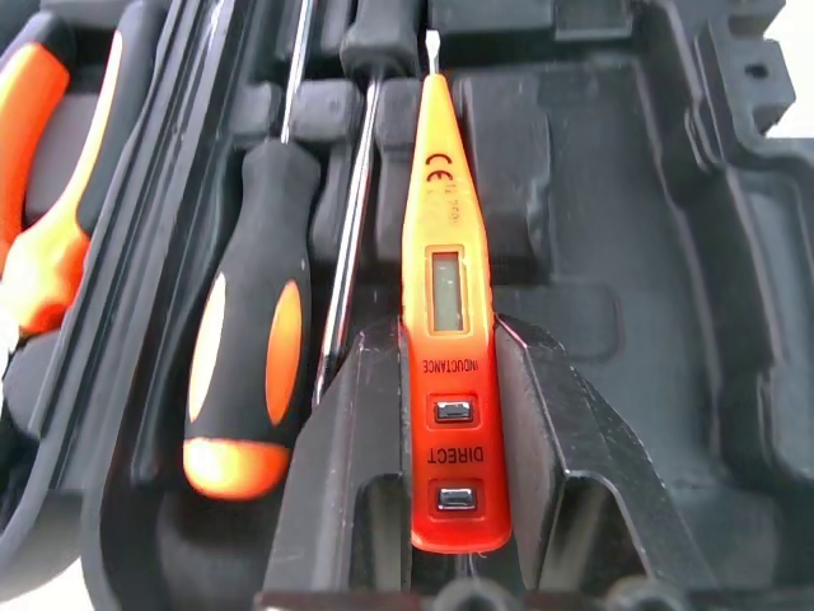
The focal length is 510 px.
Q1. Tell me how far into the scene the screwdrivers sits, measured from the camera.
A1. about 10.7cm

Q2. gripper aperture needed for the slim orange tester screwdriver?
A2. about 1.6cm

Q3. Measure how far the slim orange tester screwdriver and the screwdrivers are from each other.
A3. about 4.6cm

